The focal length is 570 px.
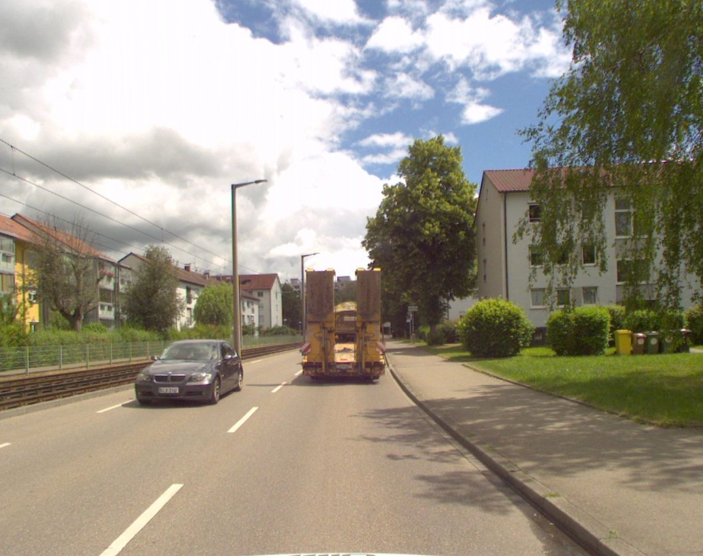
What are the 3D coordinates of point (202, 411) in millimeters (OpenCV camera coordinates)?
(-2938, 2595, 10771)

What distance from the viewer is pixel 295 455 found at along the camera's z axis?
6860 mm

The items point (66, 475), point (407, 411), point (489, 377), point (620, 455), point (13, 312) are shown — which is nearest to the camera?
point (66, 475)

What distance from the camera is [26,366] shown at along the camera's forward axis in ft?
73.7

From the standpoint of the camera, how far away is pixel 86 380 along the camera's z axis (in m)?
18.8

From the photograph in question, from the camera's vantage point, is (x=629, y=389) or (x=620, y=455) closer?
(x=620, y=455)

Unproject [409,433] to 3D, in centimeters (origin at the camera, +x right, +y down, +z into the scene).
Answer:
(86, 235, 848)

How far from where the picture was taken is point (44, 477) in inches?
221

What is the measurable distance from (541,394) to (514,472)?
21.8 ft

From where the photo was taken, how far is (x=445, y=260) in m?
45.3

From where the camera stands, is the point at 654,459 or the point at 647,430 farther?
the point at 647,430

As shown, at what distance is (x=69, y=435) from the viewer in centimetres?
811

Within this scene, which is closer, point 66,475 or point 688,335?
point 66,475

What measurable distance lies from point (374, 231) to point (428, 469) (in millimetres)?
38825

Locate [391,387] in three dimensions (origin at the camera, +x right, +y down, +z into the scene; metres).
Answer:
(1.08, 3.01, 15.53)

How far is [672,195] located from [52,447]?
1203 centimetres

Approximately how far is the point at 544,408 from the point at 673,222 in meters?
4.79

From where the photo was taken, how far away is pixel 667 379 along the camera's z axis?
40.2 ft

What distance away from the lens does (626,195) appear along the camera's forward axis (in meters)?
12.4

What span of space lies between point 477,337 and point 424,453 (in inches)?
753

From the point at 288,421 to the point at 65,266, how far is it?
97.2 ft

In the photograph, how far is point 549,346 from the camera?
30.5 meters

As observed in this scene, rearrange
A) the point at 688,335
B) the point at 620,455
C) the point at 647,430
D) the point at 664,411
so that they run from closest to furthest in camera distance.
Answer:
the point at 620,455
the point at 647,430
the point at 664,411
the point at 688,335
